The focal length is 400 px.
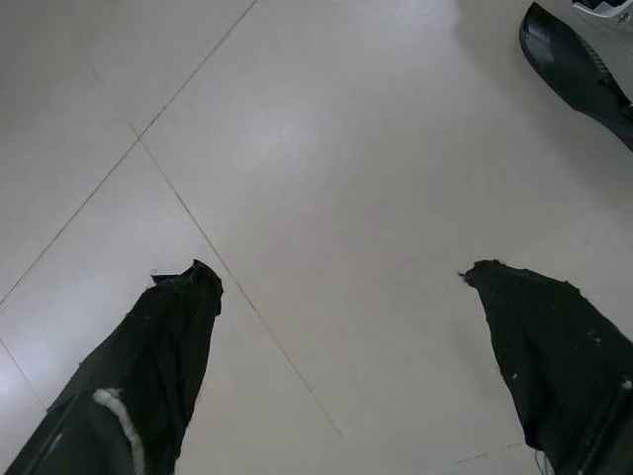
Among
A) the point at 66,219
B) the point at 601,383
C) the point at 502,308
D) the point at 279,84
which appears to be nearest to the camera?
the point at 601,383

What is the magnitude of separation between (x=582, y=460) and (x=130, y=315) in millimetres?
84

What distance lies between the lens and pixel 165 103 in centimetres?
52.4

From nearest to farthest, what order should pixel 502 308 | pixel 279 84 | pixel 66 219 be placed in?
pixel 502 308 → pixel 279 84 → pixel 66 219

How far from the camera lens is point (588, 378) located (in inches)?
2.52

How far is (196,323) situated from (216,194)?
45.2cm

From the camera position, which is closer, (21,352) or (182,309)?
(182,309)

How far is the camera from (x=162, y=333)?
0.229 ft

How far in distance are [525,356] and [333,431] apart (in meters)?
0.482

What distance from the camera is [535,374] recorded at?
3.03 inches

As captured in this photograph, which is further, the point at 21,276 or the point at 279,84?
the point at 21,276

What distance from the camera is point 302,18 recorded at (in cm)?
44.9

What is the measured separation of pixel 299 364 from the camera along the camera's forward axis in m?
0.509

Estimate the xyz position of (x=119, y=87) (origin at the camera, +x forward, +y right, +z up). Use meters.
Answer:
(0.550, -0.280, 0.203)

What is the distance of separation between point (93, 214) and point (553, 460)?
67.5cm

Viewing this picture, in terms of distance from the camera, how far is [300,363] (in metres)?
0.508

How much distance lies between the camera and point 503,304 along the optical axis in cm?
8.9

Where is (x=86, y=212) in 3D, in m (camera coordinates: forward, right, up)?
(0.622, -0.368, 0.035)

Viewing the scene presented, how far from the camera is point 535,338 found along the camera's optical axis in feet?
0.253

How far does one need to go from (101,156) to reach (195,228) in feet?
0.640

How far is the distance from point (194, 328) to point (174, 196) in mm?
498

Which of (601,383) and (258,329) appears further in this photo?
(258,329)

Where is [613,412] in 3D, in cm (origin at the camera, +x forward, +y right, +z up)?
(6.4, 4.7, -2.9)
